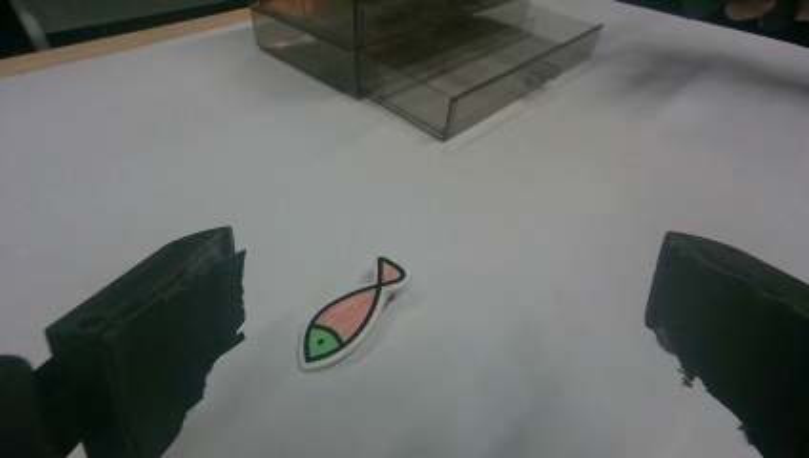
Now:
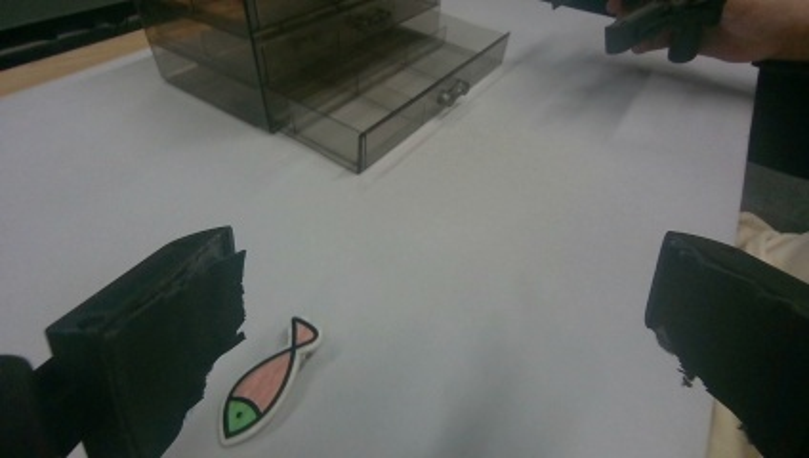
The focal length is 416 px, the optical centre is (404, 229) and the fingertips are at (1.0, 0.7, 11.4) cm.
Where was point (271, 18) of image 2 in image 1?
out of view
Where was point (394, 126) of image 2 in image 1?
[481, 102]
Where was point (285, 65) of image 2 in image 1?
[379, 37]
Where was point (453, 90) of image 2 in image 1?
[541, 73]
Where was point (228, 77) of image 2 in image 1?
[323, 41]
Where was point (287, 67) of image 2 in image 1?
[379, 41]
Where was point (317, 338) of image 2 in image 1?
[404, 279]
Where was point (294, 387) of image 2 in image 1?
[377, 324]
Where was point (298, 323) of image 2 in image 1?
[384, 262]
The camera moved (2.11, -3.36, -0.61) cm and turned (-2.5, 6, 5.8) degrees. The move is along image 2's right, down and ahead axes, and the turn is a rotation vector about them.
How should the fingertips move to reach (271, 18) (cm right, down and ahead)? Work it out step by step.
Match in image 1: out of view, so can't triangulate
Estimated depth ≈ 26.3 cm
Right of the camera ≈ -8.5 cm
Down from the camera ≈ -13.5 cm
Offset = (right, down, depth) - fingertips = (-8.5, -13.5, 26.3) - (1.0, 0.7, 11.4) = (-9.5, -14.2, 14.9) cm
Between the fingers? no
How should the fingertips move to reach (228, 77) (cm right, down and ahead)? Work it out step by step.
Match in image 1: (323, 41)
Lens distortion: small
Corrected for the turn = (323, 41) rotated by (2.5, -6, -5.8) degrees = (254, 25)
Disparity in y = 25 - 77 = -52 px
Pixels from centre = 25 - 229 = -204 px
Depth = (focal length × move down - pixels from centre × move ahead) / disparity = (416 × (-3.36) - (-204) × (-0.61)) / (-52) = (-1397.76 - 124.44) / (-52) = -1522.2 / (-52) = 29.3 cm
Right of the camera ≈ -12.5 cm
Down from the camera ≈ -10.8 cm
Offset = (right, down, depth) - fingertips = (-12.5, -10.8, 29.3) - (1.0, 0.7, 11.4) = (-13.5, -11.5, 17.9) cm
Between the fingers? no
